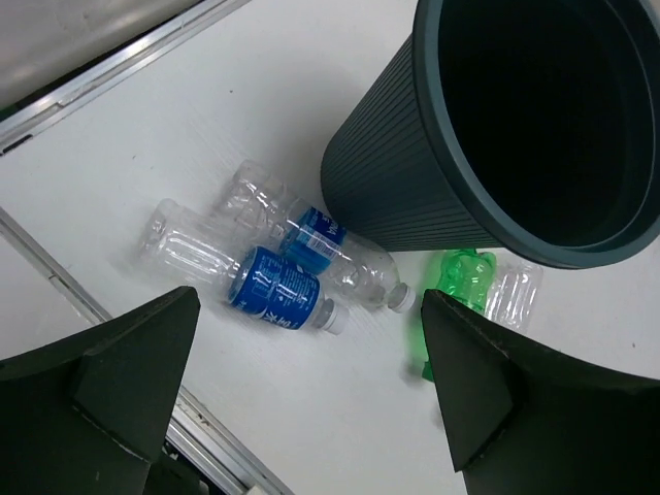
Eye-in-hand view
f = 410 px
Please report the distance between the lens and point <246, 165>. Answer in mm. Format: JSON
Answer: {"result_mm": 382}
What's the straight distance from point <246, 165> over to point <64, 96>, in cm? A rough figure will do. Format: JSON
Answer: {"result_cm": 19}
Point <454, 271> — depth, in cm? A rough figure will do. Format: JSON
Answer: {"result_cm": 46}
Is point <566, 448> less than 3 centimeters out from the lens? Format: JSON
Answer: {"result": false}
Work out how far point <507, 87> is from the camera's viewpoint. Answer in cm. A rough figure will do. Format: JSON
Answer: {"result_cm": 38}
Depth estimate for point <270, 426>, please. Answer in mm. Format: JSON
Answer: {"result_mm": 409}
